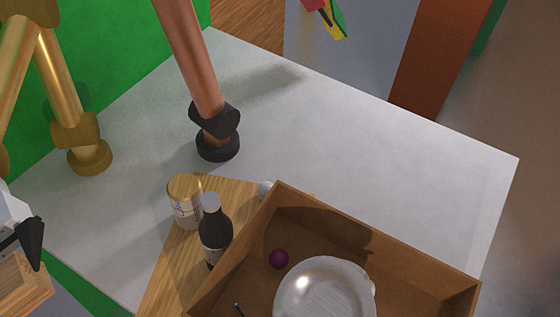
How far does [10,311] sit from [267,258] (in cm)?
44.1

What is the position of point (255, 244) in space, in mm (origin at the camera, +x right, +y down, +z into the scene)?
(-51, 176, 849)

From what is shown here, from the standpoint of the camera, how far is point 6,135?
0.865 meters

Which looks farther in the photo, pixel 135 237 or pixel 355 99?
pixel 355 99

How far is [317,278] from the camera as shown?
719 mm

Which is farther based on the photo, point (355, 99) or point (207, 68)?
point (355, 99)

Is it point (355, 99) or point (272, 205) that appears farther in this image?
point (355, 99)

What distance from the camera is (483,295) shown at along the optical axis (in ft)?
5.502

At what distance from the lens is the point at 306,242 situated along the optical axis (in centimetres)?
85.9

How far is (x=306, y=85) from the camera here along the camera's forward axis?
1.154 m

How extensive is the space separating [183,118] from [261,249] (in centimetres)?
41.7

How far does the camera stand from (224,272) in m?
0.740

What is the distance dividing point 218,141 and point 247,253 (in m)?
0.269

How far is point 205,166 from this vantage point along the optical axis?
97.2cm

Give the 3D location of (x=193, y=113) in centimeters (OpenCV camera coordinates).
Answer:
(-18.7, -9.8, 90.1)

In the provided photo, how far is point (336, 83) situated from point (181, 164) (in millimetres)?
488

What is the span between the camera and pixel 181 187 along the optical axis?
0.790m

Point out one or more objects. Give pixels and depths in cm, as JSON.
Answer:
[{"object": "sponge", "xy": [335, 20], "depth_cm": 103.9}, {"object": "can", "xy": [185, 200], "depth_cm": 77.6}, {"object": "bottle", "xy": [214, 229], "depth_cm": 68.8}, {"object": "ball", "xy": [279, 259], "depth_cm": 79.4}]
